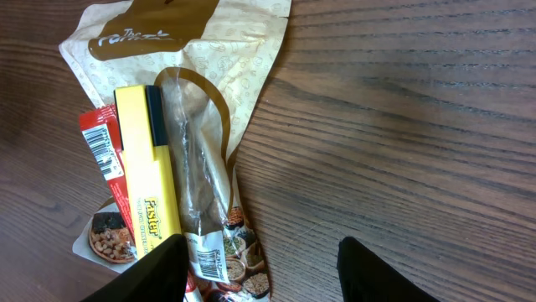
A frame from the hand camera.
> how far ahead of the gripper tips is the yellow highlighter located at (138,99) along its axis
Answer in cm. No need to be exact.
Approximately 7 centimetres.
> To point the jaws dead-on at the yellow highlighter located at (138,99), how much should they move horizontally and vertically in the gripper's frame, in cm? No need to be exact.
Left by 7 centimetres, then up by 4 centimetres.
